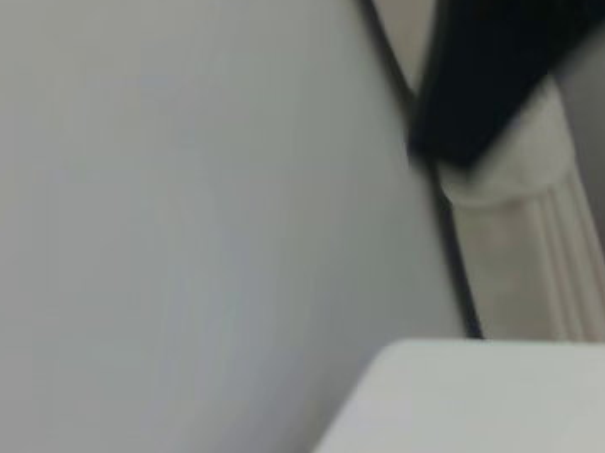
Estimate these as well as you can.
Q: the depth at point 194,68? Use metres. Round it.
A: Around 1.09 m.
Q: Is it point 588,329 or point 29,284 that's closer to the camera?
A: Point 29,284.
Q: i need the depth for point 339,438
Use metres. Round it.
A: Around 0.99 m.
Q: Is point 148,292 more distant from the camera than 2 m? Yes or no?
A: No.
